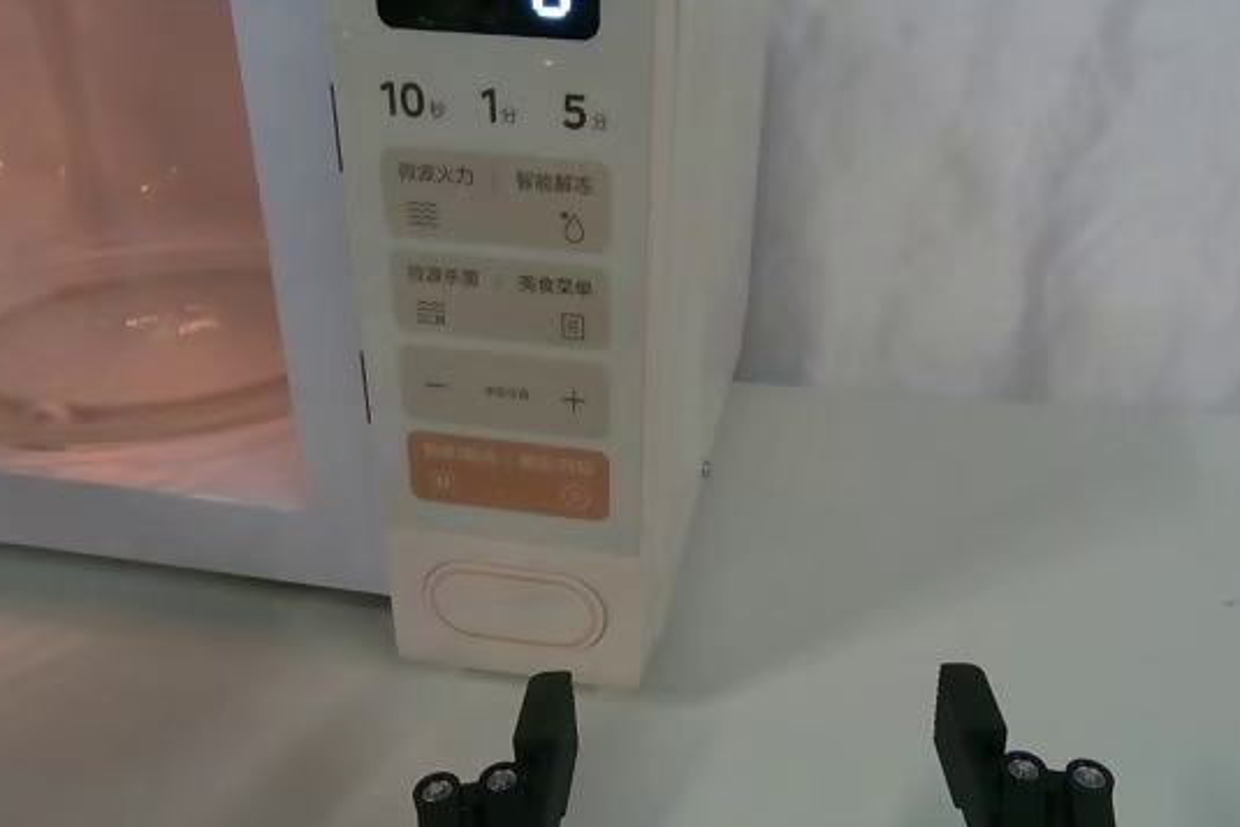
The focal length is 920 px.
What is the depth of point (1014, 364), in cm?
60.1
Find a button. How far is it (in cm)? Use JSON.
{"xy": [511, 603], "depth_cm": 27.9}
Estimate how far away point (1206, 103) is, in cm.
53.1
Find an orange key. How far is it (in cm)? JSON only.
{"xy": [511, 473], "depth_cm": 25.9}
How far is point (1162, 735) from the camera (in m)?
0.305
